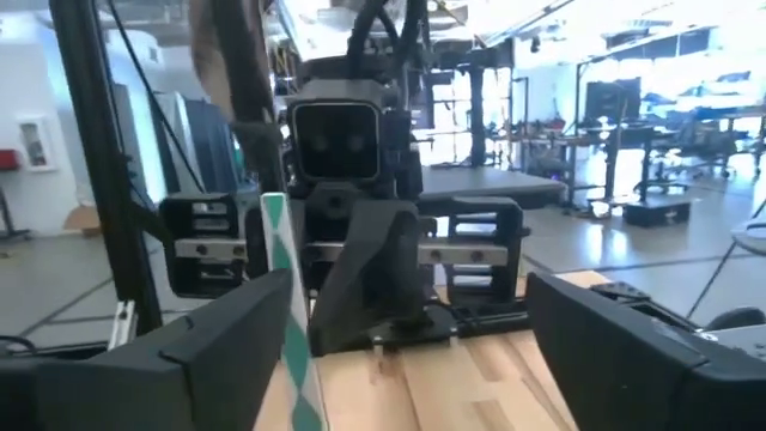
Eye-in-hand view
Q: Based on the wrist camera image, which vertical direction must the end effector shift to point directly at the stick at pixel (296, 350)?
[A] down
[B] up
A
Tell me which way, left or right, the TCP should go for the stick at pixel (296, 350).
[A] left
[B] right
A
